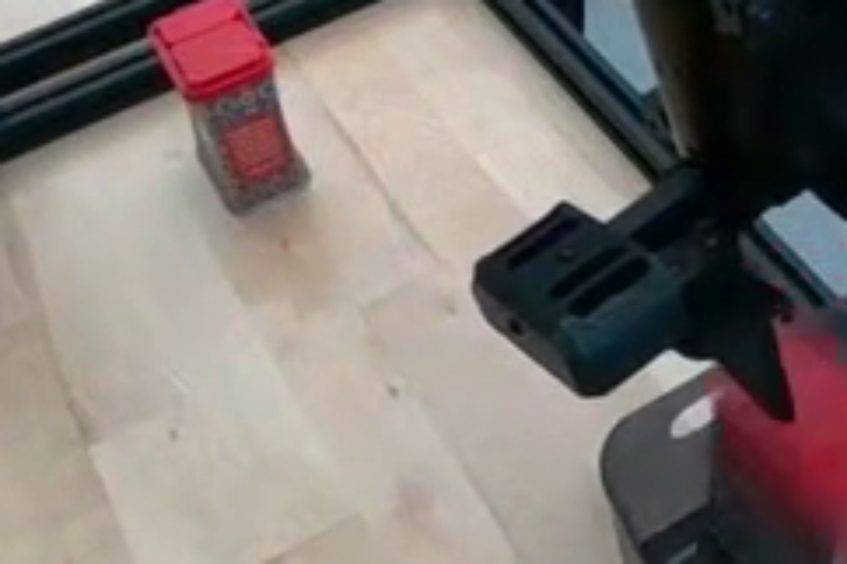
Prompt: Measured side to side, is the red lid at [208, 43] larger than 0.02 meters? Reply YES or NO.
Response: YES

